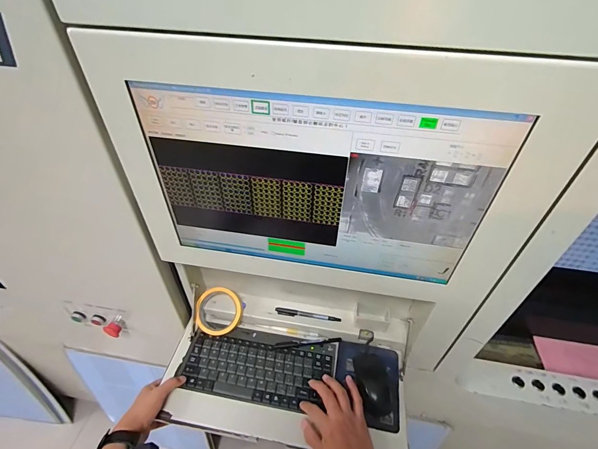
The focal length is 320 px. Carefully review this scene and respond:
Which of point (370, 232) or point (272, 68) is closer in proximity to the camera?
point (272, 68)

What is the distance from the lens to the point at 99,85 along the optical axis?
349 mm

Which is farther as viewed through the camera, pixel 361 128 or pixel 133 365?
pixel 133 365

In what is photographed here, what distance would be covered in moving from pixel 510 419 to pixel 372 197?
151.7cm

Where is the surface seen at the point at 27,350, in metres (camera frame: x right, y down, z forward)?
(-1.066, 0.496, 1.244)

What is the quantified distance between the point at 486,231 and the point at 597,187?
0.359 feet

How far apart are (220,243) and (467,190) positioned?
1.150ft

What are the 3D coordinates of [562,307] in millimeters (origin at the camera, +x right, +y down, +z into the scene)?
(849, 266, 1024)

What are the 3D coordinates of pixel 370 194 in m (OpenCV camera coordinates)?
(0.086, -0.036, 0.382)

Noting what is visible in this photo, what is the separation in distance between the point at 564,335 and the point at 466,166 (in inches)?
40.95

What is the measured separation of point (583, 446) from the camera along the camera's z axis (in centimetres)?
111.3

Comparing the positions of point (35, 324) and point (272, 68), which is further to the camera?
point (35, 324)

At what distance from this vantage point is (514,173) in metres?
0.33

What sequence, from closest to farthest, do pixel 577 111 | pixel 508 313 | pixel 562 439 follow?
pixel 577 111 < pixel 508 313 < pixel 562 439

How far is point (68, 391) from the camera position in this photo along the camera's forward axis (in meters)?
1.30

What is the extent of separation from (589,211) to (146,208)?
0.56m

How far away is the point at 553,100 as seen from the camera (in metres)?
0.28

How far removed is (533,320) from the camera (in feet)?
3.49

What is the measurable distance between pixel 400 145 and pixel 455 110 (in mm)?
58

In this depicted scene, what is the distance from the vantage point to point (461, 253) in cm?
41.8

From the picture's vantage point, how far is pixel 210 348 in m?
0.64

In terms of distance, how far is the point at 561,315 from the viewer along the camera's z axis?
1025mm

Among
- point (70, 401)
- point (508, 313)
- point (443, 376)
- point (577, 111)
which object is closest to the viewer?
point (577, 111)
